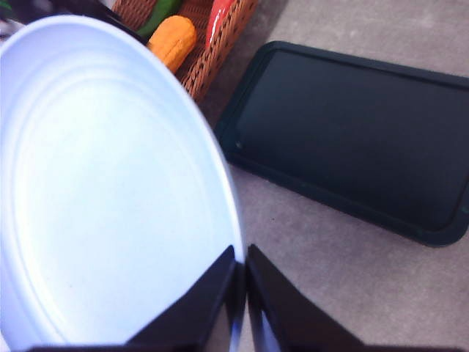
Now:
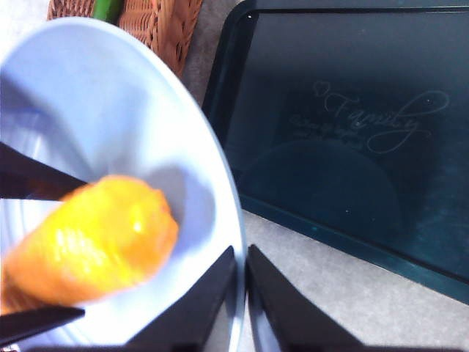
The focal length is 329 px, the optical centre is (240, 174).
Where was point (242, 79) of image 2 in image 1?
[264, 89]
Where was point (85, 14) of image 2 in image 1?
[139, 15]
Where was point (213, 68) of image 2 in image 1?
[243, 78]
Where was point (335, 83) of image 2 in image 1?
[330, 103]
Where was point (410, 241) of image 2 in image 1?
[365, 198]
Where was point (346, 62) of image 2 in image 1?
[339, 92]
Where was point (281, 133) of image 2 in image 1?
[289, 127]
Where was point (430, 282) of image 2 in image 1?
[375, 221]
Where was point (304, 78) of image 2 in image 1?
[310, 96]
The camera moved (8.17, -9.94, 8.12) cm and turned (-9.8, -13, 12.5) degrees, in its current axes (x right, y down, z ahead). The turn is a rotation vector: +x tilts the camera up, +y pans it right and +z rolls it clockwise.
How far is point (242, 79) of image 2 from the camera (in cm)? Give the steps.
In image 1: (264, 89)
Lens distortion: small
Corrected for the turn = (264, 89) rotated by (9.8, 13, -12.5) degrees = (317, 9)
Disparity in x = 317 - 242 = 75 px
Pixels from centre = 317 - 240 = 77 px
Depth = (focal length * move right - pixels from centre * move ahead) / disparity = (329 * 8.17 - 77 * 8.12) / 75 = (2687.93 - 625.24) / 75 = 2062.69 / 75 = 27.5 cm
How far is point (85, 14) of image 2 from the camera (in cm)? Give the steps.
In image 1: (139, 15)
Lens distortion: small
Corrected for the turn = (139, 15) rotated by (9.8, 13, -12.5) degrees = (172, -30)
Disparity in x = 172 - 85 = 87 px
Pixels from centre = 172 - 240 = -68 px
Depth = (focal length * move right - pixels from centre * move ahead) / disparity = (329 * 8.17 - (-68) * 8.12) / 87 = (2687.93 - (-552.16)) / 87 = 3240.09 / 87 = 37.2 cm
